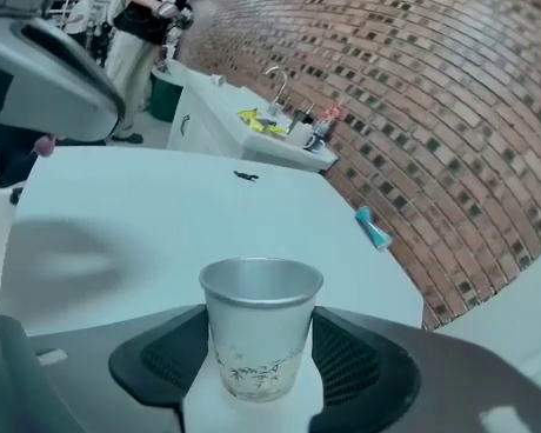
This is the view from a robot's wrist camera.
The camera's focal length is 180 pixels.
the spot at [378, 180]-the spot at [386, 294] closer to camera: The spot at [386, 294].
farther of the spot at [344, 190] and the spot at [313, 181]: The spot at [344, 190].
the spot at [339, 134] camera depth: 0.762 m.
the spot at [344, 190] to the spot at [378, 180] dist: 0.154 m.
